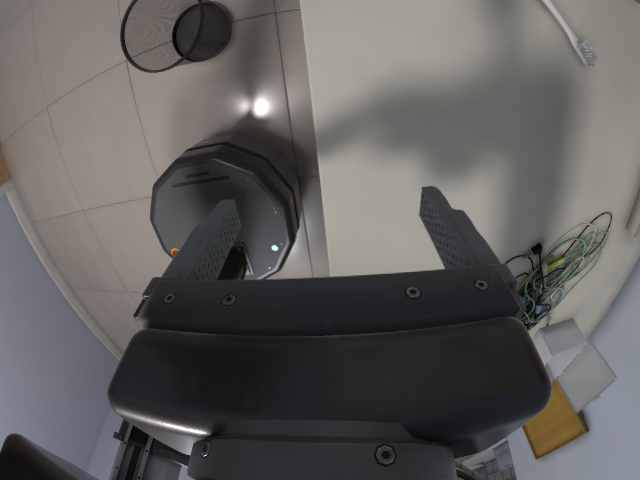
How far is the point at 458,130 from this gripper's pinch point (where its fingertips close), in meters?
0.13

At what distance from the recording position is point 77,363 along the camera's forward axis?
4.677ft

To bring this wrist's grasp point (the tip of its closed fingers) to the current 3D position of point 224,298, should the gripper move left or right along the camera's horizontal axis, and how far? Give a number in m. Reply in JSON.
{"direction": "left", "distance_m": 0.032}

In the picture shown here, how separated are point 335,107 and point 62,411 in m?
2.52

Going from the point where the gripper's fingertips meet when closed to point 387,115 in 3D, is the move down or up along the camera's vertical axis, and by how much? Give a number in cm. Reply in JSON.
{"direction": "up", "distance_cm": 7.3}

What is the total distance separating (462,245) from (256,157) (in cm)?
77.0

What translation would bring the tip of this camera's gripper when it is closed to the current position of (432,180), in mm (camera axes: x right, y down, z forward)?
(91, -30, 56)

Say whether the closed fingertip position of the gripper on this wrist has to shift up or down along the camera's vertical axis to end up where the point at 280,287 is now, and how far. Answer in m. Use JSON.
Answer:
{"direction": "down", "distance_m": 0.033}

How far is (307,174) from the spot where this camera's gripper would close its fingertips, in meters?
0.88

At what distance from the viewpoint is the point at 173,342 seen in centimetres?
6.1

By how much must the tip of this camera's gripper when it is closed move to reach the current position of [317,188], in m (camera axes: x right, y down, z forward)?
(-0.014, -0.174, 0.876)

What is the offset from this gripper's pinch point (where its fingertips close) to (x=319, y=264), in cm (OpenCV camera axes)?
(-0.7, 13.1, 109.1)

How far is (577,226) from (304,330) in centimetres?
35.5

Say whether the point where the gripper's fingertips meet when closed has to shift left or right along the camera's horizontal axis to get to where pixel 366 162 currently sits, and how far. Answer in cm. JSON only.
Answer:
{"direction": "right", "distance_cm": 3.2}

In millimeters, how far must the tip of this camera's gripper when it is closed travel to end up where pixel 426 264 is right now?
157

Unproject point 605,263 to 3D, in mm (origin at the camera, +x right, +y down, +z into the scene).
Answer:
(439, 36, 265)

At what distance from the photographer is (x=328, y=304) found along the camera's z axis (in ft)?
0.23

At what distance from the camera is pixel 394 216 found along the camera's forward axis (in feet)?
0.79

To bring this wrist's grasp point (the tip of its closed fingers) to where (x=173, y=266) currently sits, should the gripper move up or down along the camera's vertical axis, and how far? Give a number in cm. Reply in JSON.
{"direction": "down", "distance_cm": 3.2}

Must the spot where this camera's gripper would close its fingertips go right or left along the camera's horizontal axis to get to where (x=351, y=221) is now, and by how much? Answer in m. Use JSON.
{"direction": "right", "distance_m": 0.023}
